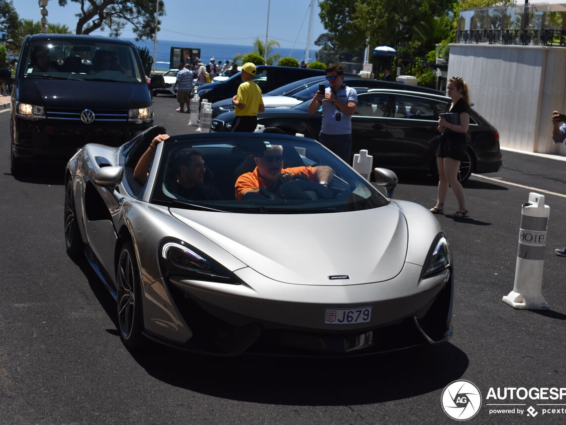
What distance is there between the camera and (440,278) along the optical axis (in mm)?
4424

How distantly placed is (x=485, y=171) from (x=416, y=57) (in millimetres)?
34023

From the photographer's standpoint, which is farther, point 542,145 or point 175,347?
point 542,145

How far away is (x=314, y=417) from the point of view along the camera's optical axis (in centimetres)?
385

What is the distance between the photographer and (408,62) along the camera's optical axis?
44956mm

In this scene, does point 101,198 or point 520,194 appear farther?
point 520,194

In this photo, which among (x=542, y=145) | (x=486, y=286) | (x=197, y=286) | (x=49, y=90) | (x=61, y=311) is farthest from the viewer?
(x=542, y=145)

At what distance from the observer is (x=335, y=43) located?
66782 mm

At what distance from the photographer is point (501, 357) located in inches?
190

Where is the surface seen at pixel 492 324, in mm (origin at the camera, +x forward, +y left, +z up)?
(5522, -1488, -792)

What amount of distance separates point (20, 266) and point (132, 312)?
2.32 m

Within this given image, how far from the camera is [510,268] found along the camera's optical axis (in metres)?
7.28

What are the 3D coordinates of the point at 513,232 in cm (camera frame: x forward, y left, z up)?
(907, -269, -24)

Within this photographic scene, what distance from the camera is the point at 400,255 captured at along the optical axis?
175 inches

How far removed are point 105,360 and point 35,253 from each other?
2713 mm

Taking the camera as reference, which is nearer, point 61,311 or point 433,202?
point 61,311

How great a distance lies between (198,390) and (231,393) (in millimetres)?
177

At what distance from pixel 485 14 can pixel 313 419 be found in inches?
881

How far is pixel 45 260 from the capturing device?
21.8ft

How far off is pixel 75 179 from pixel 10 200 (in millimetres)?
3057

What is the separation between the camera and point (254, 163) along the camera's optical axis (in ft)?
17.7

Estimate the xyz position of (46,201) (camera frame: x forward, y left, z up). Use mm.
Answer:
(9348, 2854, 132)

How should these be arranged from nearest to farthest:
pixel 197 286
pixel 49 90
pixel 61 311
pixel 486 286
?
pixel 197 286, pixel 61 311, pixel 486 286, pixel 49 90
